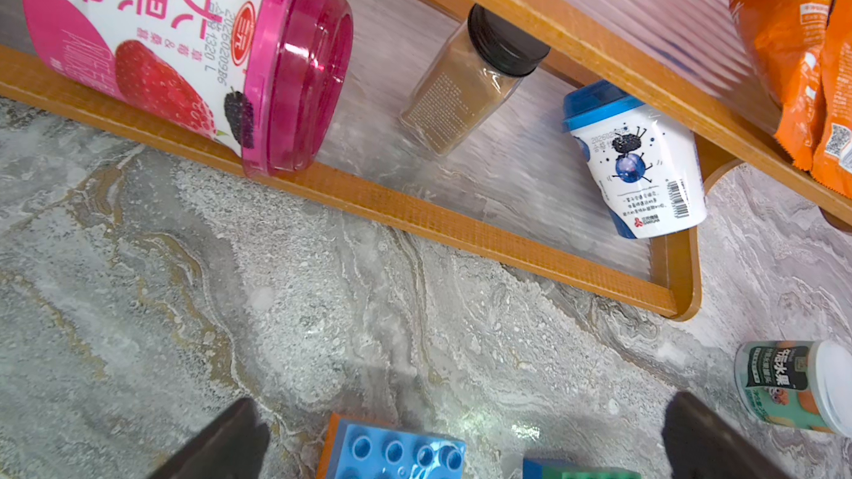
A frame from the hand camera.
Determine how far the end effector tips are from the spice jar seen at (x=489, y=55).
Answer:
The spice jar seen at (x=489, y=55) is 15.2 centimeters away.
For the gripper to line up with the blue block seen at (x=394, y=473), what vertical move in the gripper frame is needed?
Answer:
Looks like 11.6 centimeters down.
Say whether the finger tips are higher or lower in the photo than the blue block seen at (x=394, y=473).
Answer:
In the photo, the finger tips appear higher than the blue block seen at (x=394, y=473).
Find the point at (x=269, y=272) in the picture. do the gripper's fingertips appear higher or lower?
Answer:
The gripper's fingertips are lower in the picture.
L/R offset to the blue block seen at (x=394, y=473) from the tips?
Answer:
3.4 centimeters left, roughly.
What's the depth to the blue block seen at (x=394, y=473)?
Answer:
Estimated at 19.5 centimeters.
